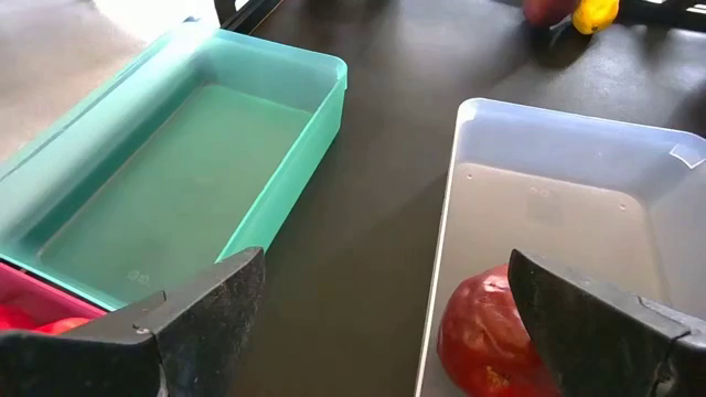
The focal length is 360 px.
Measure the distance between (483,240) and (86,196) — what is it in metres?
0.334

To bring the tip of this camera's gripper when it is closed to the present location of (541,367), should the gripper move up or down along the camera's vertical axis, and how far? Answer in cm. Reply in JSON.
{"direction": "down", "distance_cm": 5.8}

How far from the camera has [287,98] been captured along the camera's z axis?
0.360m

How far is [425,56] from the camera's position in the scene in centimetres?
41.8

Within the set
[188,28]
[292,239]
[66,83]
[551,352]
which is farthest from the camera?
[66,83]

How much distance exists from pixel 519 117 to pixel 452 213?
8.9 cm

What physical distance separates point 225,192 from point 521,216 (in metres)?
0.249

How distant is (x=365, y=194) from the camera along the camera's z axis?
309 millimetres

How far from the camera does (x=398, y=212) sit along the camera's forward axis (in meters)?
0.299

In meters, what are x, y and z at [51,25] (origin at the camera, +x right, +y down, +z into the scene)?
(-1.623, -0.943, 1.884)

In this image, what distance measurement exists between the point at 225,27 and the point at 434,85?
26.3cm

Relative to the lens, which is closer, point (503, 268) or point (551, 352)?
point (551, 352)

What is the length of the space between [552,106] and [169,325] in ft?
1.340

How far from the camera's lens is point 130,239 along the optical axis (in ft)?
0.931

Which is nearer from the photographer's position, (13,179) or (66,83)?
(13,179)

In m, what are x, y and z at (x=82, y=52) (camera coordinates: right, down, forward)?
(-1.367, -0.752, 1.762)

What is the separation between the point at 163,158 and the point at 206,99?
81mm

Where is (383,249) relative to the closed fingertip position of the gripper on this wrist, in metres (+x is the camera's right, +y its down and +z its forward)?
(0.011, 0.018, 0.170)

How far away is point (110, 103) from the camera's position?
30.5cm

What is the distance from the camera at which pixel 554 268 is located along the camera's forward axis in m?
0.087

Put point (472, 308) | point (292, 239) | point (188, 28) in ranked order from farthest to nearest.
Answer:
point (188, 28), point (292, 239), point (472, 308)

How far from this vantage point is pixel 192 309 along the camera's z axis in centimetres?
6.8

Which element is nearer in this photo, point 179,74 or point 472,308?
point 472,308

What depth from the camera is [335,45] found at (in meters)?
0.431

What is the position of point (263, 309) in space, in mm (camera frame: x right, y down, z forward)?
(-66, 76, 255)

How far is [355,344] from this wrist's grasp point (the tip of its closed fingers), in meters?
0.153

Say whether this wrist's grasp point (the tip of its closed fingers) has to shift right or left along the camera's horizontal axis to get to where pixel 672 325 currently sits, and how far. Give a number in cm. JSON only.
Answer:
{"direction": "right", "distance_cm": 4.4}
